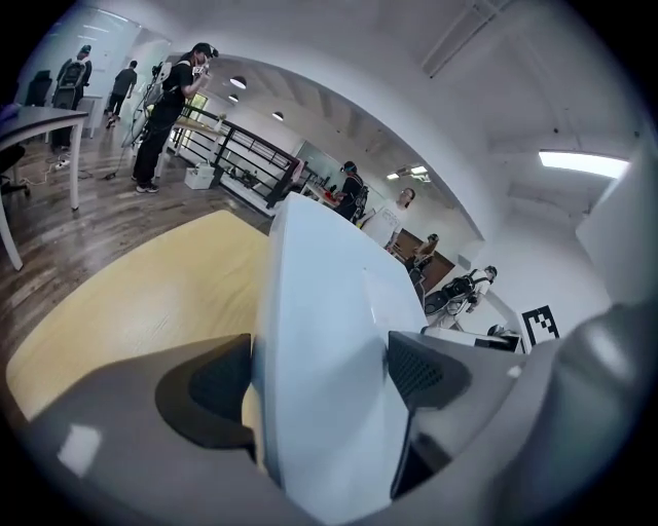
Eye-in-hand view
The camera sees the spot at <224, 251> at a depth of 13 in.
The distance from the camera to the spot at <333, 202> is 119 in.
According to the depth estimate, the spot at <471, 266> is 97 in from the camera.
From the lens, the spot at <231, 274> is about 12 in away.
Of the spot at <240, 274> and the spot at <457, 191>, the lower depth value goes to the spot at <240, 274>.
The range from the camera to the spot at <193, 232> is 12 in.
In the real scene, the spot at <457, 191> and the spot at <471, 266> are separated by 60 in, point to point.
